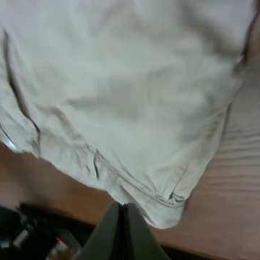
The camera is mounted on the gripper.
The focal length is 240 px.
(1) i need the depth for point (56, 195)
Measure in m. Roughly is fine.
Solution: 0.45 metres
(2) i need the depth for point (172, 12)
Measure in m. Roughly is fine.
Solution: 0.15 metres
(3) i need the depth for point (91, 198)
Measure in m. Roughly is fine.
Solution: 0.38 metres
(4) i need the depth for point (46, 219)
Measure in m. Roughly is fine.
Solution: 0.51 metres
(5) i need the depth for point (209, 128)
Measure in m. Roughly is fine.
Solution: 0.19 metres
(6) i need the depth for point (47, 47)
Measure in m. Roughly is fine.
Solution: 0.22 metres
